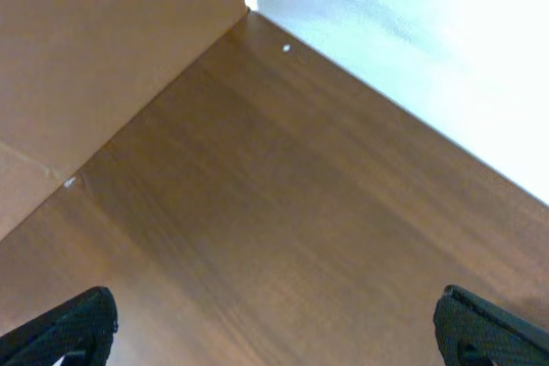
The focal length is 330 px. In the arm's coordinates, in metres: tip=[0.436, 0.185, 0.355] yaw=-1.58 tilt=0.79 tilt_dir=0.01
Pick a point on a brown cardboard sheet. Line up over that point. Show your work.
Brown cardboard sheet: pixel (63, 62)
Spot straight below the gripper: (286, 301)
Gap right in the image: about -0.265 m
Gap up in the image: about 0.266 m
Image right, in the arm's axes = (cos(yaw), sin(yaw)) = (cos(-1.58), sin(-1.58)) = (-0.009, -1.000)
Image up, in the arm's axes = (-sin(yaw), cos(yaw)) = (1.000, -0.009)
Move = gap right * image right + gap up * image up = -0.265 * (-0.009, -1.000) + 0.266 * (1.000, -0.009) = (0.268, 0.263) m
New position = tip + move = (0.436, 0.185) + (0.268, 0.263) = (0.704, 0.448) m
Length of the move = sqrt(0.268^2 + 0.263^2) = 0.375 m
Already lined up (within 0.02 m)? 0.375 >= 0.02, so no
